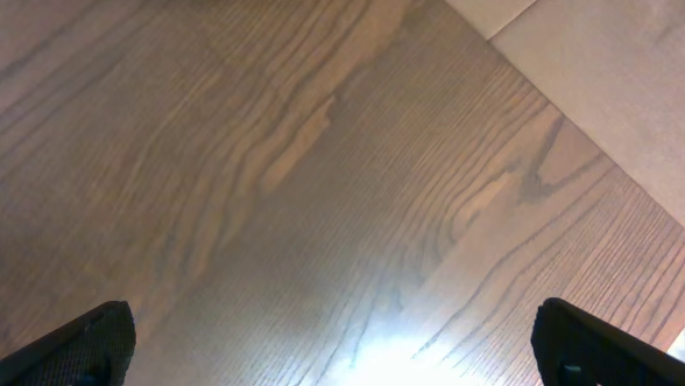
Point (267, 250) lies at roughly 37.5 centimetres from the camera.
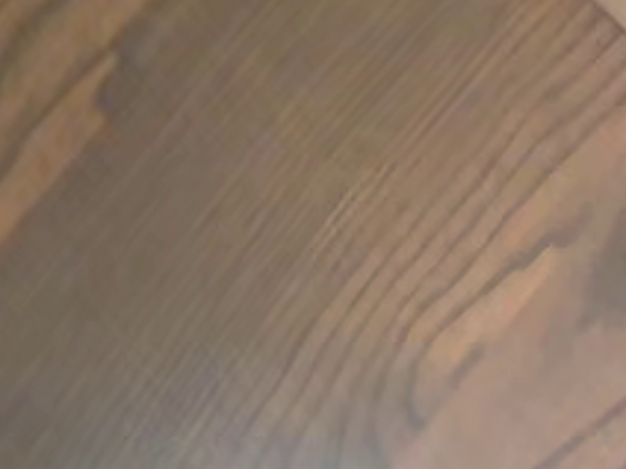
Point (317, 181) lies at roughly 40.3 centimetres from the camera.
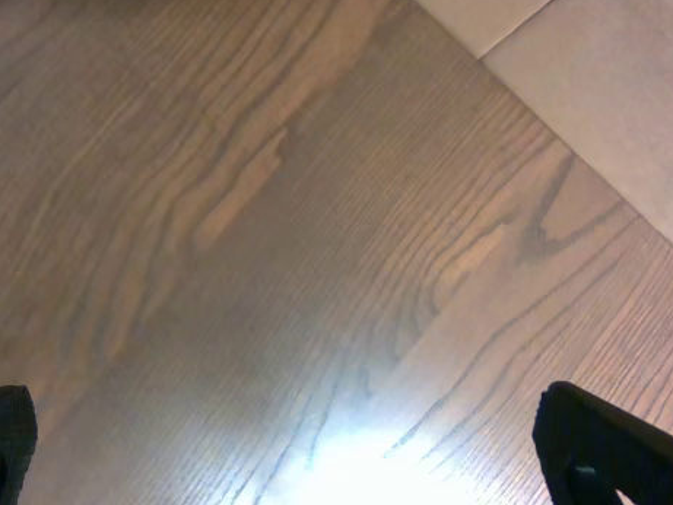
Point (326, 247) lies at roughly 38.8 centimetres from the camera.
